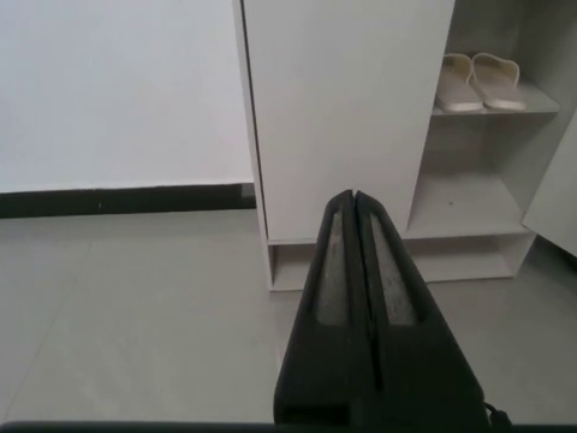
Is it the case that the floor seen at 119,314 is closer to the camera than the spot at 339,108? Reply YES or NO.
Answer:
NO
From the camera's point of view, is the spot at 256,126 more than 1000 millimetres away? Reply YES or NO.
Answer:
NO
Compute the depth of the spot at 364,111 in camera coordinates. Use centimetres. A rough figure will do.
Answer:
51 centimetres
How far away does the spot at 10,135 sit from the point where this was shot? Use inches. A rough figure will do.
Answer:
33 inches
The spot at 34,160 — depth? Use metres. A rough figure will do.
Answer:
0.87 metres
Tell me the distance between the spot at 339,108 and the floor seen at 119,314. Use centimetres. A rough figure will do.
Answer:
56 centimetres
